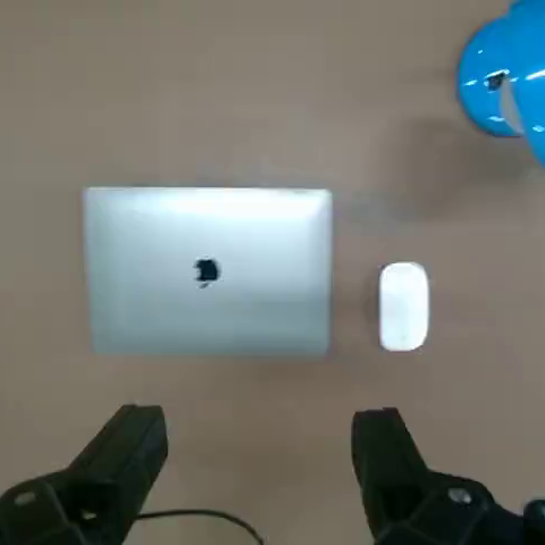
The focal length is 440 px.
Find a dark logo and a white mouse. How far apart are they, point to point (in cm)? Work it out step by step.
Dark logo: pixel (208, 269), depth ≈ 54.7 cm
White mouse: pixel (404, 281), depth ≈ 54.7 cm
Offset in the image plane ≈ 24.5 cm
Depth offset = 54.7 - 54.7 = 0.0 cm
Total distance = √(offset in the image plane² + depth offset²) = √(24.5² + 0.0²) = 24.5 cm
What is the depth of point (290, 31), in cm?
52.3
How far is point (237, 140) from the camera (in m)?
0.537
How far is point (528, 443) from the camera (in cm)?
58.1
